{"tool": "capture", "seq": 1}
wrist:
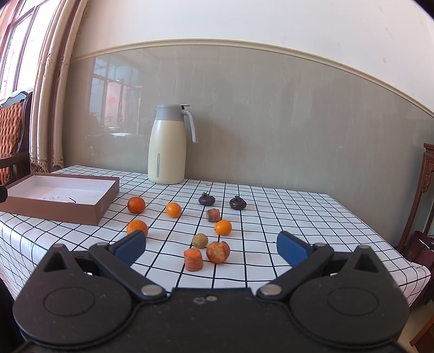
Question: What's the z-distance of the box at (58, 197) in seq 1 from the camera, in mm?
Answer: Approximately 447 mm.

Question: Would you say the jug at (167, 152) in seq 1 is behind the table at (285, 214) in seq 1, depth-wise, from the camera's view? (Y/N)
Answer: Y

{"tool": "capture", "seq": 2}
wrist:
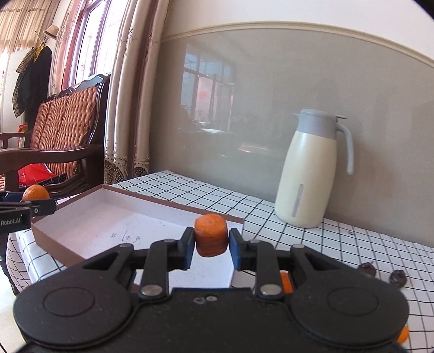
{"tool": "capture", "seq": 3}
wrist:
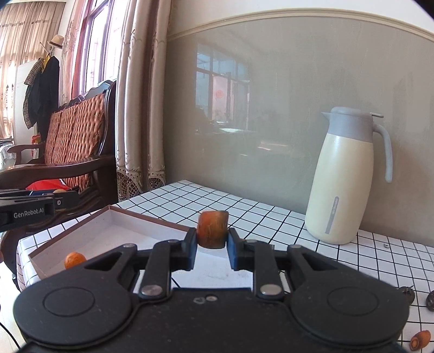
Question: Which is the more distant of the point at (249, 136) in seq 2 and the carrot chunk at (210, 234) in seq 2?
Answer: The point at (249, 136) in seq 2, by depth.

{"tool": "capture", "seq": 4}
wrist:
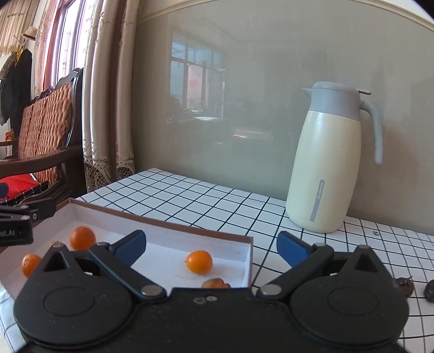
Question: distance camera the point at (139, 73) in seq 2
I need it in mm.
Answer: Estimated at 653 mm.

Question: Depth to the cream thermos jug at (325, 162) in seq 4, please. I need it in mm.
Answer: Depth: 300 mm.

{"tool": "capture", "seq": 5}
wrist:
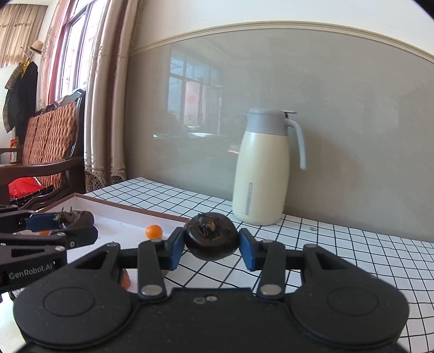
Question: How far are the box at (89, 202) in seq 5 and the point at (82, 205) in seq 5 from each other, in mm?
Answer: I get 35 mm.

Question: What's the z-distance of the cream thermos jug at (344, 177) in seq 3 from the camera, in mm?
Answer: The depth is 317 mm.

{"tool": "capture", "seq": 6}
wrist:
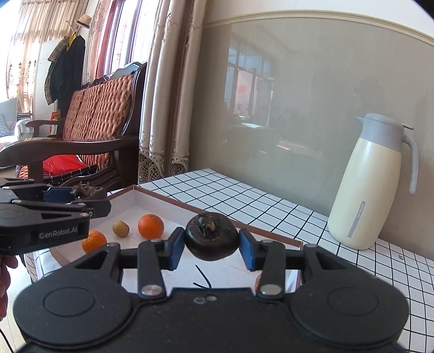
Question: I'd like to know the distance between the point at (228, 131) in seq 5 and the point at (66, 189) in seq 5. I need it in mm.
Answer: About 803 mm.

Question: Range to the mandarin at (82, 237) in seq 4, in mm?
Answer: It's 238 mm away.

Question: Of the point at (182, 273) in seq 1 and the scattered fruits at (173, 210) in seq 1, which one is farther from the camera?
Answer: I'd go with the scattered fruits at (173, 210) in seq 1.

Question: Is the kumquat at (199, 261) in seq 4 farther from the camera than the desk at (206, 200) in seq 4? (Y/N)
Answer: N

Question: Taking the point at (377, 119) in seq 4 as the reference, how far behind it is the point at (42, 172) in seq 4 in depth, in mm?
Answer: The gap is 508 mm.

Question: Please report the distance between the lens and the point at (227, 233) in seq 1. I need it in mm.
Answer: It's about 390 mm away.

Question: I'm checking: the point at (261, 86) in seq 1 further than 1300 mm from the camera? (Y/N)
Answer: N

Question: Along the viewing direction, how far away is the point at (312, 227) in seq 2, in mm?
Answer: Around 443 mm.

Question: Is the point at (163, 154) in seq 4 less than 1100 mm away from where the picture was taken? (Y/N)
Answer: Y

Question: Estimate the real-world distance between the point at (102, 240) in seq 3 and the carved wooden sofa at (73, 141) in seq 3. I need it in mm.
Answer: They're about 918 mm apart.

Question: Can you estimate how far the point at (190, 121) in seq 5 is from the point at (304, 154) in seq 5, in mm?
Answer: They're about 397 mm apart.

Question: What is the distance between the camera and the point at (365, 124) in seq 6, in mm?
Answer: The camera is 305 mm from the point at (365, 124) in seq 6.

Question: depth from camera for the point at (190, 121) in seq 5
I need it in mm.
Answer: It's about 656 mm away.

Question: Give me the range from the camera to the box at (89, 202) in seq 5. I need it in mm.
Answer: I'd say 441 mm.

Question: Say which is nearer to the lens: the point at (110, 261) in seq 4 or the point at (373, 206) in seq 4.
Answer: The point at (110, 261) in seq 4 is closer.

